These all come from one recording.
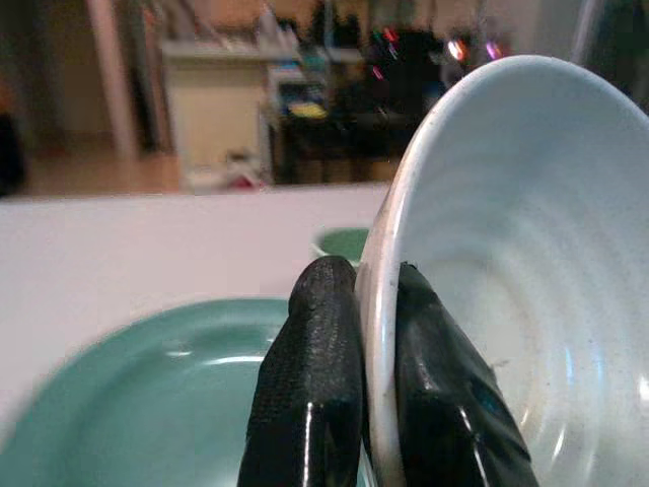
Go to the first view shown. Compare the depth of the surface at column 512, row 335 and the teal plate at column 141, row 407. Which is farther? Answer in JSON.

{"result": "teal plate at column 141, row 407"}

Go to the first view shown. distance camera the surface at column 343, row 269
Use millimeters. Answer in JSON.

{"result_mm": 80}

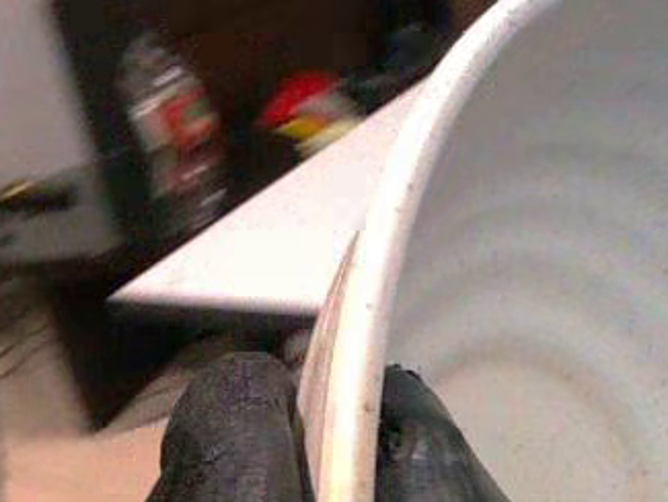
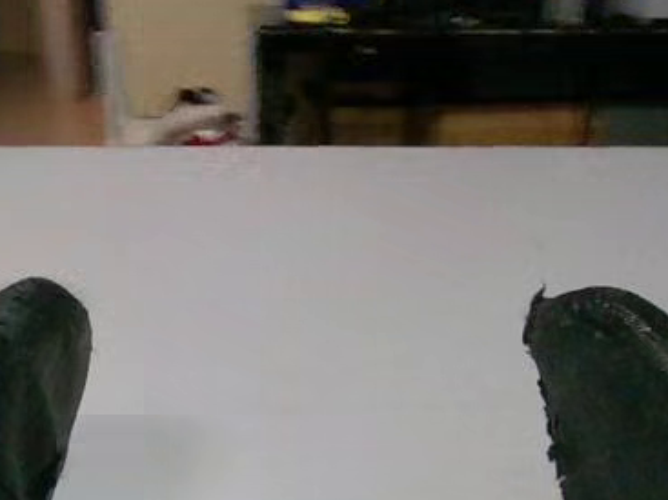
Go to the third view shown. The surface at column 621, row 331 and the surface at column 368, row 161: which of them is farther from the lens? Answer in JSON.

{"result": "surface at column 368, row 161"}

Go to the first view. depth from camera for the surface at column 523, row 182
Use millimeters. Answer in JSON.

{"result_mm": 134}

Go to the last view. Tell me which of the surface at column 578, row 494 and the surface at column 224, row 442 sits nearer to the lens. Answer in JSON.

{"result": "surface at column 578, row 494"}

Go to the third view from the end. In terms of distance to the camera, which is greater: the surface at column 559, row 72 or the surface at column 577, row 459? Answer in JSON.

{"result": "surface at column 577, row 459"}

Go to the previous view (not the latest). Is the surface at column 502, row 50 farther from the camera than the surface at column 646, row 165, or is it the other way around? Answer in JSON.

{"result": "surface at column 646, row 165"}

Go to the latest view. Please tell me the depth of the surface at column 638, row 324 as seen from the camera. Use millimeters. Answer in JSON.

{"result_mm": 82}

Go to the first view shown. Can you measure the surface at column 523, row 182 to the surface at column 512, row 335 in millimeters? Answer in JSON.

{"result_mm": 54}

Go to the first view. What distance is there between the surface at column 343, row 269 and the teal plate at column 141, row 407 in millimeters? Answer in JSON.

{"result_mm": 255}

